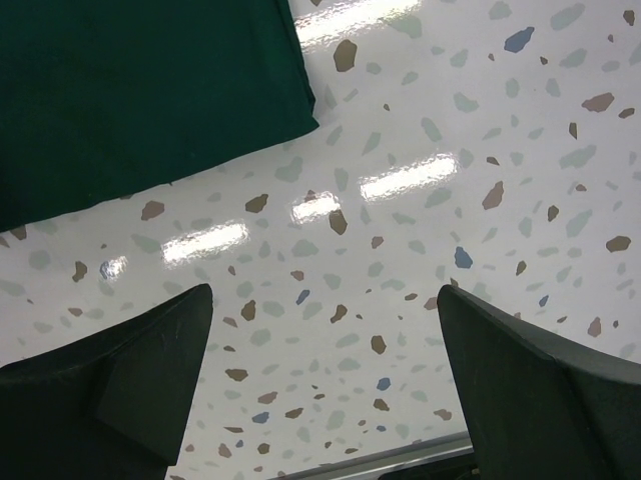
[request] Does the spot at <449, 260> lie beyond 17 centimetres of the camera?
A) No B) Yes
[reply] B
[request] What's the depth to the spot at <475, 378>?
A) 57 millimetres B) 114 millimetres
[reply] B
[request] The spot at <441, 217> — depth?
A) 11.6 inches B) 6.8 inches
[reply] A
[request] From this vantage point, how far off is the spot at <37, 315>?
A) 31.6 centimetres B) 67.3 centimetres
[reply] A
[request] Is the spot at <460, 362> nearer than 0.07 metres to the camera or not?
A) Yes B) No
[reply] B
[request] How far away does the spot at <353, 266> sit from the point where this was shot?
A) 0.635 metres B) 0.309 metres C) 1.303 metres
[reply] B
